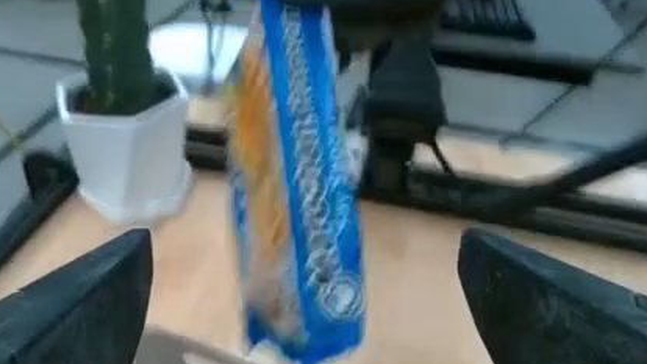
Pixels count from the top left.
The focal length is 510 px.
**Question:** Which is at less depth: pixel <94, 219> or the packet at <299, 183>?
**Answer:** the packet at <299, 183>

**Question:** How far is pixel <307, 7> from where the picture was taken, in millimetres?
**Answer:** 177 millimetres

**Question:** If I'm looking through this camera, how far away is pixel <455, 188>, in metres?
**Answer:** 0.639 metres

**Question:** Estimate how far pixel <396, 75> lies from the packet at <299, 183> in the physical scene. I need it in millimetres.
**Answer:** 420 millimetres

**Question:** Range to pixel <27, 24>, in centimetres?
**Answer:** 315.3 centimetres

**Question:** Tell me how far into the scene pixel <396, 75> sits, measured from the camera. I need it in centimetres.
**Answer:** 55.5 centimetres

